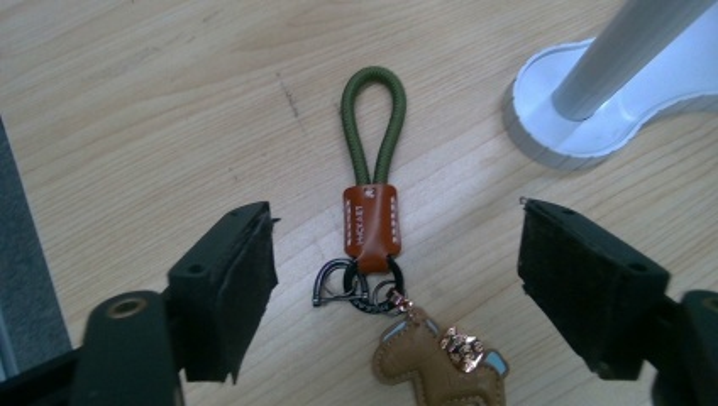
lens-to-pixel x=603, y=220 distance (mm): 170
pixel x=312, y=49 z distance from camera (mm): 201
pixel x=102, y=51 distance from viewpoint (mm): 212
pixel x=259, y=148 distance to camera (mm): 190
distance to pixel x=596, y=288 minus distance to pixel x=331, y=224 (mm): -105
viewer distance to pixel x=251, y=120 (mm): 194
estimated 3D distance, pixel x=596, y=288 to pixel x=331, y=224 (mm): 122
